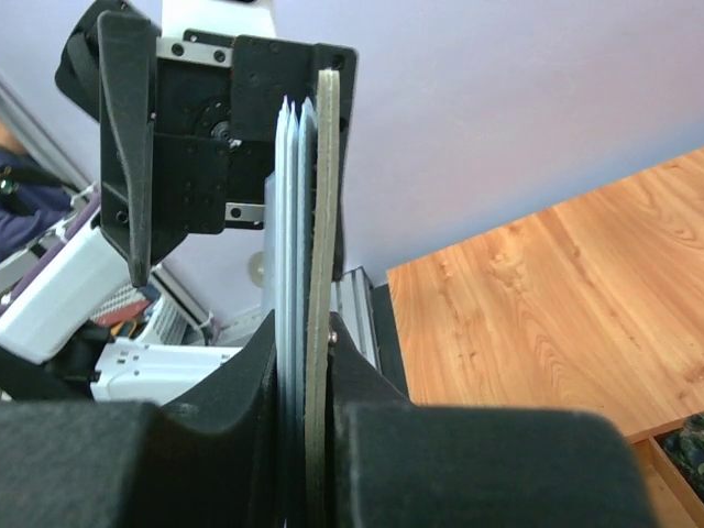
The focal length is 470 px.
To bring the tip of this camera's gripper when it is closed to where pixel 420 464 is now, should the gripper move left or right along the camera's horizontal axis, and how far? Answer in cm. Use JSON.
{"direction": "right", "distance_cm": 1.9}

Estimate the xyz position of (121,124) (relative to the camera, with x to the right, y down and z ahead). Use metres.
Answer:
(-0.095, -0.058, 0.190)

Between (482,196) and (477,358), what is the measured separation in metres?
0.270

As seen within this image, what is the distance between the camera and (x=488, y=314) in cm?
62.0

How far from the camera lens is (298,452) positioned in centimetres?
9.0

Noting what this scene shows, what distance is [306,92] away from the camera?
237mm

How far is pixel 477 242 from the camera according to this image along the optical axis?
728 millimetres

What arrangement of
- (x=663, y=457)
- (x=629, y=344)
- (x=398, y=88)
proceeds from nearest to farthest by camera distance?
(x=663, y=457)
(x=629, y=344)
(x=398, y=88)

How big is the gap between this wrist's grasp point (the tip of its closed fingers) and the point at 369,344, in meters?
0.537

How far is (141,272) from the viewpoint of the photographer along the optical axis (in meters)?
0.182

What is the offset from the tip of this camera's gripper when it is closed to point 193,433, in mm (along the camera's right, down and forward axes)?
(-1, -3, -105)

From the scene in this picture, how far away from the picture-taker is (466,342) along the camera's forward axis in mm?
602

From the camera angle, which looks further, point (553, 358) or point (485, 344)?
point (485, 344)

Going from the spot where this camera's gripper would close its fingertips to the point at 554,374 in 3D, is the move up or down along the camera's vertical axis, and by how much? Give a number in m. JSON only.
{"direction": "down", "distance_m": 0.100}

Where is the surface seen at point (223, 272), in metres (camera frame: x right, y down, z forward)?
(-0.218, 0.014, 0.791)

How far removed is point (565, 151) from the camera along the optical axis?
0.696 meters

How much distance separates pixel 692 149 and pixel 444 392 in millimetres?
517

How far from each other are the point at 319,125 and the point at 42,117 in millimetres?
680

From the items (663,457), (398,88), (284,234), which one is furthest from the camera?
(398,88)

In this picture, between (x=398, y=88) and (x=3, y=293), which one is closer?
(x=398, y=88)

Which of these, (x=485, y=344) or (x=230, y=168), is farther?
(x=485, y=344)

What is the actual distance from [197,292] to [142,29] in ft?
2.156

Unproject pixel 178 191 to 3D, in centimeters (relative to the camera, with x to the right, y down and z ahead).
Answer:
(-8.7, -3.6, 23.3)

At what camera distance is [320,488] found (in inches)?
3.40

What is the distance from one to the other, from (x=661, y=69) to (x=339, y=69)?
60.0cm

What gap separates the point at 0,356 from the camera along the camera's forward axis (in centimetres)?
40.5

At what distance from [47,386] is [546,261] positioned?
59.7cm
